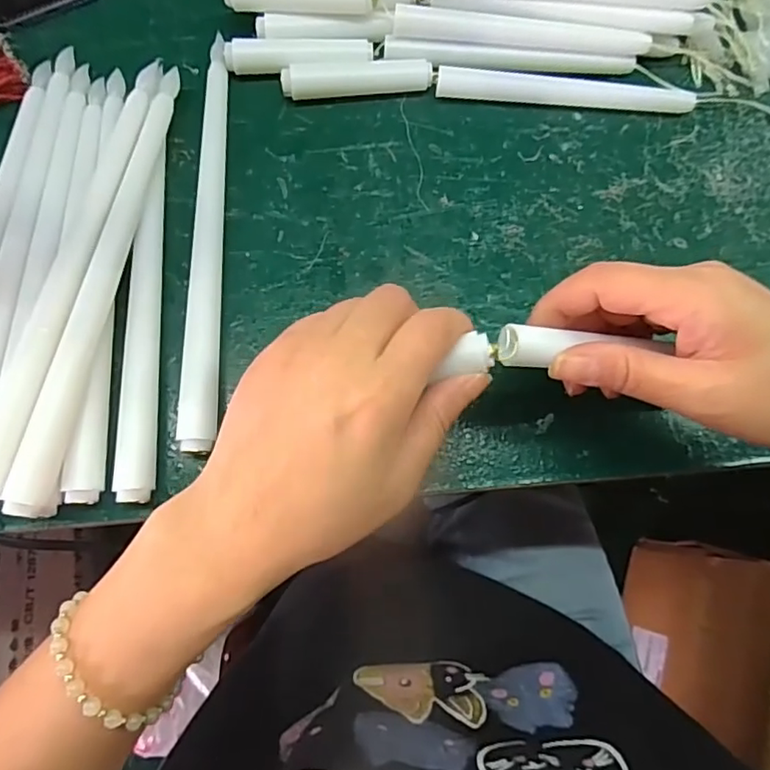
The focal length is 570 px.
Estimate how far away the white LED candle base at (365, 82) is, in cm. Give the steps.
Endpoints: (280, 82), (432, 75)
True size ≈ 9.0 cm
Apparent size = √((432 - 280)² + (82 - 75)²) = 152 px
Depth = focal length × true size / apparent size = 570 × 9.0 / 152 = 33.8 cm
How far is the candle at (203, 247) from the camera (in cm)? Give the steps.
Endpoints: (222, 37), (189, 452)
True size ≈ 23.1 cm
Apparent size = √((222 - 189)² + (452 - 37)²) = 416 px
Depth = focal length × true size / apparent size = 570 × 23.1 / 416 = 31.7 cm
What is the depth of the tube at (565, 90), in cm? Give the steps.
Endpoints: (436, 81), (696, 103)
True size ≈ 15.4 cm
Apparent size = √((696 - 436)² + (103 - 81)²) = 261 px
Depth = focal length × true size / apparent size = 570 × 15.4 / 261 = 33.6 cm
